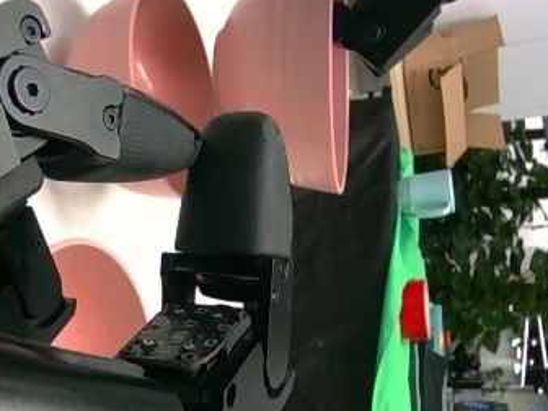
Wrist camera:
does the camera sit more than 0.78 m from the bowls @ (286, 67)
Reply YES or NO.
Answer: NO
Straight-line distance, the point at (437, 75) to the bowls @ (286, 67)? Answer in m.
Answer: around 1.90 m
Could you work out the distance between the point at (481, 299) and the point at (56, 217)? Answer in m.
Answer: around 3.45 m
Estimate the camera's range to the point at (481, 61). Answer in m.
Answer: around 2.18 m
What's the distance to the point at (488, 335) from the camera position? Answer in m.
Answer: around 3.58 m
Tell which is farther away: the point at (506, 242) or the point at (437, 75).
Answer: the point at (506, 242)
what is distance of the point at (129, 305) to the camera
Answer in m.
Answer: around 0.27 m
How far off is the point at (56, 217) from whoever took this picture? Answer in m.
Answer: around 0.32 m
